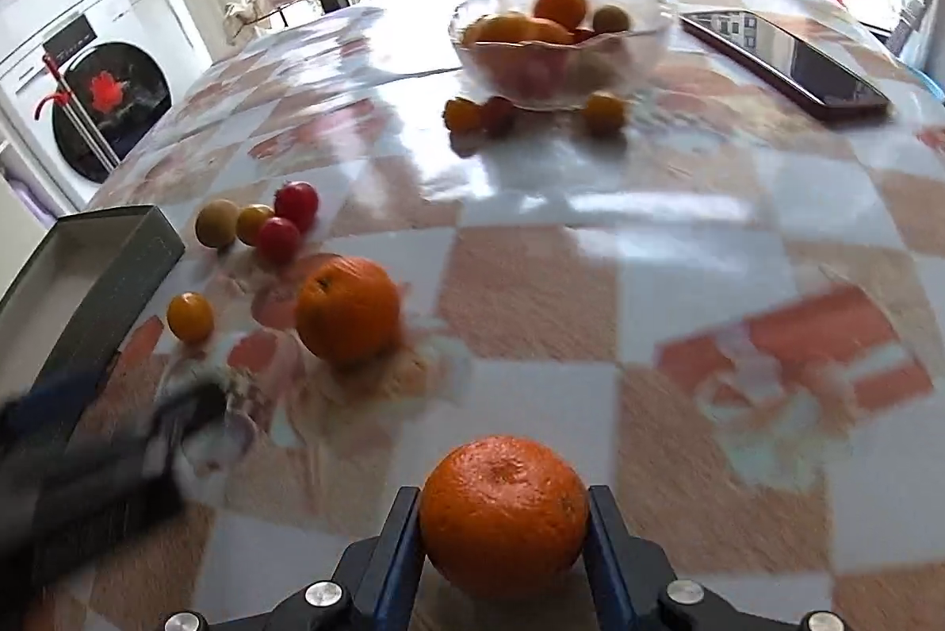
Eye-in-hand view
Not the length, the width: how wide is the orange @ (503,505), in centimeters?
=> about 3.6 centimeters
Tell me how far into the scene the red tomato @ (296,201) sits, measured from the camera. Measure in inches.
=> about 8.1 inches
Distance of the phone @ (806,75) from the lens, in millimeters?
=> about 211 millimeters
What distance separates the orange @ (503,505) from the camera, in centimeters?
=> about 9.8 centimeters
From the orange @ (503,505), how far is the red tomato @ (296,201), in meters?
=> about 0.181 meters
